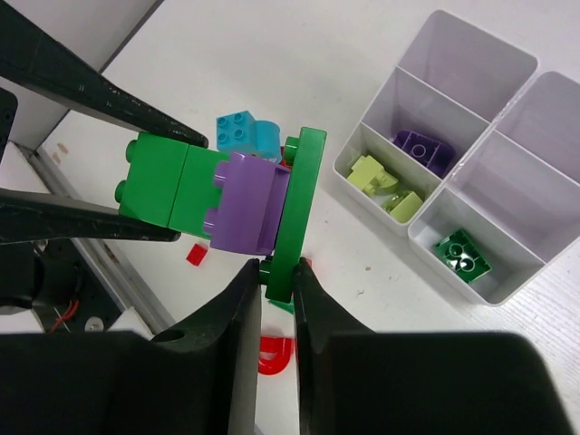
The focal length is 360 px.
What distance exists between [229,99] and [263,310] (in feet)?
0.941

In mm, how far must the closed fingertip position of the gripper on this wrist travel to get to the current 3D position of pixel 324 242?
262

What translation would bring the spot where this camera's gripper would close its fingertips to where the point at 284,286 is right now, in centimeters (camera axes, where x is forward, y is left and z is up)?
(-1.9, -0.2, -0.5)

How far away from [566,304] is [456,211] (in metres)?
0.135

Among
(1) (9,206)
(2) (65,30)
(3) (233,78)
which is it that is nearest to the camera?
(1) (9,206)

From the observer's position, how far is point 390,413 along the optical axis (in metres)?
0.029

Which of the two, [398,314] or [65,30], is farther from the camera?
[65,30]

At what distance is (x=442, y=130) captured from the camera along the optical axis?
0.334 metres

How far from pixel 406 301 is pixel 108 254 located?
1.324 feet

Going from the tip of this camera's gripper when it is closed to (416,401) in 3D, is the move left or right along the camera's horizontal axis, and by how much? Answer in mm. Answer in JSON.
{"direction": "right", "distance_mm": 16}

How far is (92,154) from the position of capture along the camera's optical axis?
1.796 ft

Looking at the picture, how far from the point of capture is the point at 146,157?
0.131 metres

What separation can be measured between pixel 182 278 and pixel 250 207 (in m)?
0.364

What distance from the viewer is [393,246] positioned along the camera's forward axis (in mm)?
383

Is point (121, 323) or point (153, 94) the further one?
point (153, 94)

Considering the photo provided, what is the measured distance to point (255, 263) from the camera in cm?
13.4

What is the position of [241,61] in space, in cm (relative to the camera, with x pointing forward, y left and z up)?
(50.0, 7.0, 22.3)

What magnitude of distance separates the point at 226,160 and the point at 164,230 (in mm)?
37

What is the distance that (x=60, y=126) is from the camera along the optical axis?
0.585 metres

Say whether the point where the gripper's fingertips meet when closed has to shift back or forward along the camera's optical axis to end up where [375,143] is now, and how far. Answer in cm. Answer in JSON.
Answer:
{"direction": "forward", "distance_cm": 19.0}

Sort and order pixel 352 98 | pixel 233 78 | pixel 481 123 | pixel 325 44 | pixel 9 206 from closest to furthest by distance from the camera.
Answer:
pixel 9 206, pixel 481 123, pixel 352 98, pixel 325 44, pixel 233 78

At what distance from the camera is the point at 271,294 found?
129 mm

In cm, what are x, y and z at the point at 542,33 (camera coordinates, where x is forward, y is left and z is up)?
(38.4, -27.2, 20.3)

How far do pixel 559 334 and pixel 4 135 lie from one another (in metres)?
0.425

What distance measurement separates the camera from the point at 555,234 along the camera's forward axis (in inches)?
12.23

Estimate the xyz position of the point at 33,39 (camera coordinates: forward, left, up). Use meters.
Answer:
(0.099, 0.072, 0.051)

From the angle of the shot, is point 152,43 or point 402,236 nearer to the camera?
point 402,236
